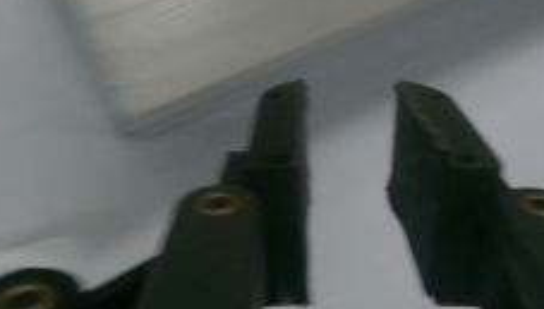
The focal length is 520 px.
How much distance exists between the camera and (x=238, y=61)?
240 millimetres

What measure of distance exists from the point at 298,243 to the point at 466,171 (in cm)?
2.9

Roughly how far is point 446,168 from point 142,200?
16.0 cm

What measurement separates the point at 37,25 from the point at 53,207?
112 mm

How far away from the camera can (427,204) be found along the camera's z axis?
0.087m

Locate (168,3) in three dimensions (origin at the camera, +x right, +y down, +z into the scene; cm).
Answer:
(-5.1, -7.6, 26.3)

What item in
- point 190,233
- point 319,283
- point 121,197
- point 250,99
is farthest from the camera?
point 250,99

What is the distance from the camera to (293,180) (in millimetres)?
82

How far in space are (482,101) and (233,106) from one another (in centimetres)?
11.9

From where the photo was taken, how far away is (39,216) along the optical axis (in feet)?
0.705

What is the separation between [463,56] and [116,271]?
0.192 meters

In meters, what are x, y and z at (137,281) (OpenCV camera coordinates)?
(-0.018, 0.017, 0.073)

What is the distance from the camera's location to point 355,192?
0.707ft

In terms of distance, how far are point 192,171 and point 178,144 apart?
1.6 cm

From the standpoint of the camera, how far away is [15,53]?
26.7 cm

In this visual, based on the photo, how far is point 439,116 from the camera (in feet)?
0.307

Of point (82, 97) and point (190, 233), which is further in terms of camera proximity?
point (82, 97)

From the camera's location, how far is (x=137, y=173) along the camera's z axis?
0.225 metres

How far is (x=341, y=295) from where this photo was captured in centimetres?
19.2

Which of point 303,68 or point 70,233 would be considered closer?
point 70,233

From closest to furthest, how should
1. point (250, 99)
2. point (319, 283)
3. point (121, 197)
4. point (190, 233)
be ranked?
point (190, 233) → point (319, 283) → point (121, 197) → point (250, 99)

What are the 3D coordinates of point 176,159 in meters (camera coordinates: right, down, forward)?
(-0.041, 0.002, 0.229)
